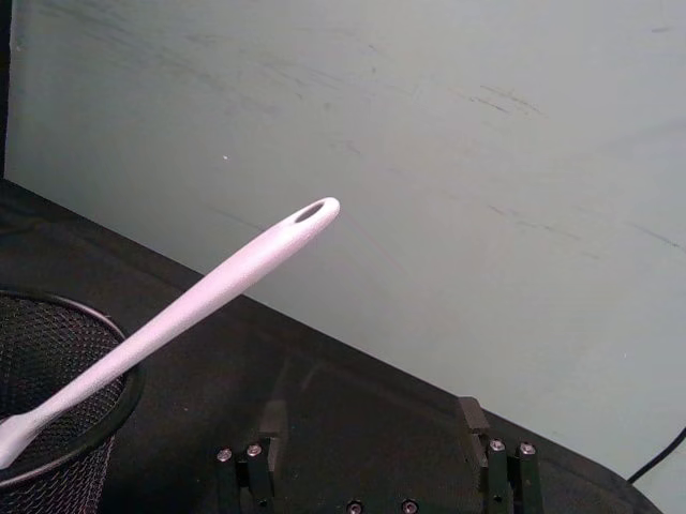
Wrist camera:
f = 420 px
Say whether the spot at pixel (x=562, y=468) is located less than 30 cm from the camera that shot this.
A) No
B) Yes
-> A) No
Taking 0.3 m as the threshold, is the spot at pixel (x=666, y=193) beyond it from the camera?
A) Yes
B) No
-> A) Yes
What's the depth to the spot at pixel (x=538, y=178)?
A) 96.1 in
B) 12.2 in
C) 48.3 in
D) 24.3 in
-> D) 24.3 in
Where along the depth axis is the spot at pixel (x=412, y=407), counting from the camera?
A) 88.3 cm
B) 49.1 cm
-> B) 49.1 cm
